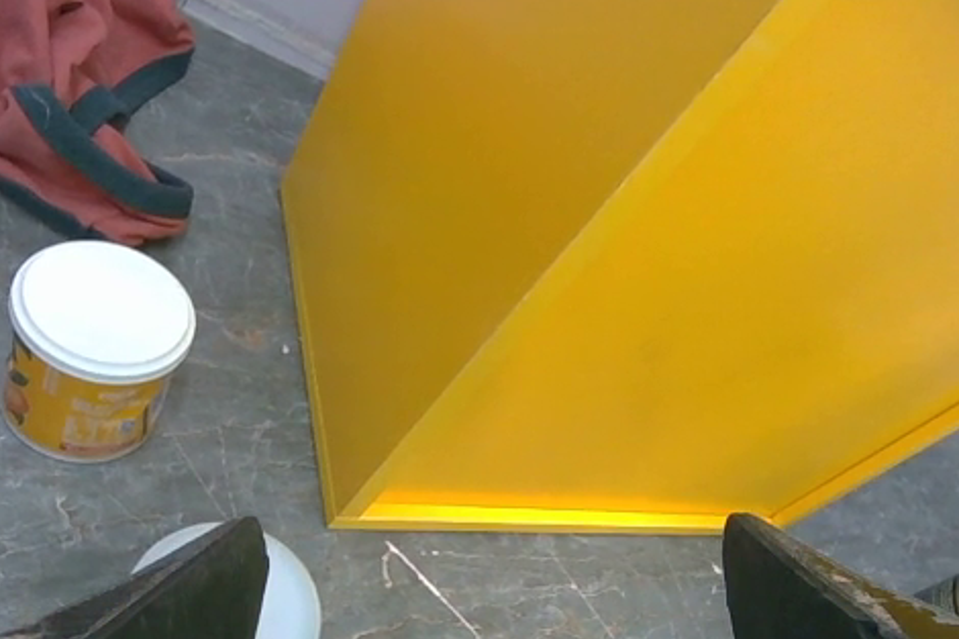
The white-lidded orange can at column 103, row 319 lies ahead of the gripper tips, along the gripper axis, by 0.15m.
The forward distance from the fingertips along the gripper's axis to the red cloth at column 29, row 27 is 0.30m.
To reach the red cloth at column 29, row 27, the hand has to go left.
